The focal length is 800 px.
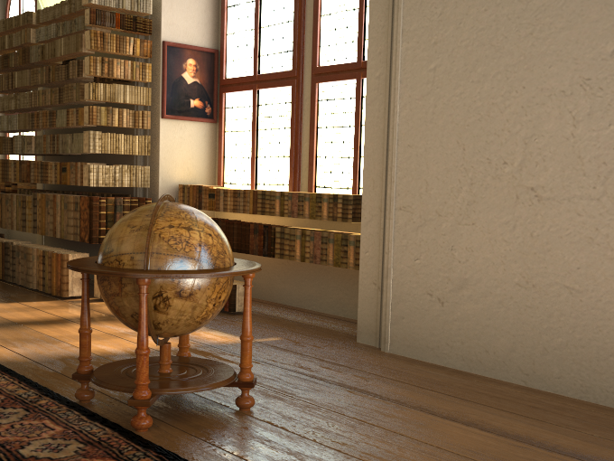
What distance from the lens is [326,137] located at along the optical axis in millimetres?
9482

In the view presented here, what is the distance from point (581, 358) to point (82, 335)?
361cm

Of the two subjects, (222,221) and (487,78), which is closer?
(487,78)

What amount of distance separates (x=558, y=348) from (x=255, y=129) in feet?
18.2

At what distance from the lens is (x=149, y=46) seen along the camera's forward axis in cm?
1046

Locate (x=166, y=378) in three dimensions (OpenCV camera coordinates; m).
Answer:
(-0.93, 0.97, 5.28)

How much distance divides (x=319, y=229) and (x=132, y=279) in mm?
4817

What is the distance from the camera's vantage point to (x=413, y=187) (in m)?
7.15

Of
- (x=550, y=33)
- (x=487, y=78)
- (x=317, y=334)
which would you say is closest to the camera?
(x=550, y=33)

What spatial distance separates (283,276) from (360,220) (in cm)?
195

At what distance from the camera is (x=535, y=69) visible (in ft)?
20.3

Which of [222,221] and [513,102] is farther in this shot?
[222,221]

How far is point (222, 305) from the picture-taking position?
5323 millimetres

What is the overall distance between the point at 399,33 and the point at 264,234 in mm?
3118

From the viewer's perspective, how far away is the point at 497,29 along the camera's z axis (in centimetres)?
645

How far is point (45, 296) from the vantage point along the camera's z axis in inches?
401

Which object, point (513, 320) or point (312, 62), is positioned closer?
point (513, 320)

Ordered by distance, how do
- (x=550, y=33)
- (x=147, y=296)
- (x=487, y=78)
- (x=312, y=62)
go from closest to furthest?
(x=147, y=296)
(x=550, y=33)
(x=487, y=78)
(x=312, y=62)

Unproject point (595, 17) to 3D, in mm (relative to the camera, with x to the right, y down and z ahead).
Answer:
(2088, -1538, 5794)

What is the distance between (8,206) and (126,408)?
25.6ft

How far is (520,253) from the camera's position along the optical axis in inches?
248

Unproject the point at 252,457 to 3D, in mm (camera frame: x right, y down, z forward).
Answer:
(-307, 1275, 4467)

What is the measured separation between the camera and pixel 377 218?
7614mm
